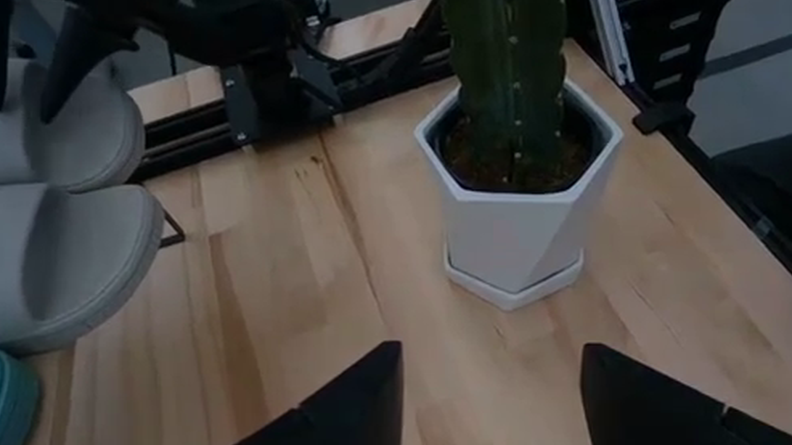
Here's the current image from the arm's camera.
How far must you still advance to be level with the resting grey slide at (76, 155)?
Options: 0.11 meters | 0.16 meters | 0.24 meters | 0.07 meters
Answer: 0.24 meters
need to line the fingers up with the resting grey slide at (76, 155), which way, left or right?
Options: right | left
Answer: left
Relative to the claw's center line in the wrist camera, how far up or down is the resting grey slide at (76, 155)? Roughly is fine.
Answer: 0.02 meters up
